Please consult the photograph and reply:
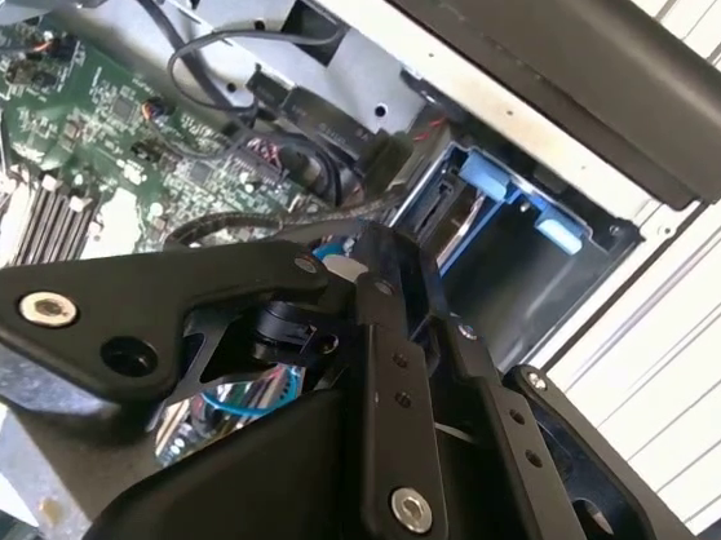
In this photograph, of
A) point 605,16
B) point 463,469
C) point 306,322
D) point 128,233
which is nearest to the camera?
point 463,469

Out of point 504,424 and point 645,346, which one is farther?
point 645,346

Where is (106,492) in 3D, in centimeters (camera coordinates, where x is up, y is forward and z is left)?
(-2.8, 6.4, 3.2)

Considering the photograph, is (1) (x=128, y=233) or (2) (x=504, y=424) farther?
(1) (x=128, y=233)

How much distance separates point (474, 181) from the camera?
16.9 cm

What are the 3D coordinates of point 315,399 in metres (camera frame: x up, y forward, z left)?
(-0.022, 0.086, 0.007)

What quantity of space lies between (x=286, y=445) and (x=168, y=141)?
0.967ft

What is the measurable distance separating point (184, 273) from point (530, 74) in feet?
0.366

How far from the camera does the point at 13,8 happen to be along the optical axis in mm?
239

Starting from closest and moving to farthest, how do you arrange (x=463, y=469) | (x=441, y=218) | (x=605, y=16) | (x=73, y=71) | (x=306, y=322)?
(x=463, y=469), (x=306, y=322), (x=605, y=16), (x=441, y=218), (x=73, y=71)

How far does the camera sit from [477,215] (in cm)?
19.1

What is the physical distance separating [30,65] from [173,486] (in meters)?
0.351

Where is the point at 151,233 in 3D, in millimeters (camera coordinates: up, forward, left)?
(25, 350, 141)

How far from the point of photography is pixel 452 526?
0.073 meters

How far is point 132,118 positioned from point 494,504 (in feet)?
1.066

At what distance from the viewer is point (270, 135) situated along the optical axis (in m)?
0.309

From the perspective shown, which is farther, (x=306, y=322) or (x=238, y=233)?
(x=238, y=233)

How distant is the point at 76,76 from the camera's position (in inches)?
12.68

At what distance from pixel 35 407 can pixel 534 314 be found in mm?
177

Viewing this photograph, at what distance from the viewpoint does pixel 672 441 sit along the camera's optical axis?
1.188 ft

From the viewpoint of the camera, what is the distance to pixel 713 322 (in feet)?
1.066

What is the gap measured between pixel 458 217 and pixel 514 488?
0.121 metres

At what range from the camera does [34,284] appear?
0.073 m
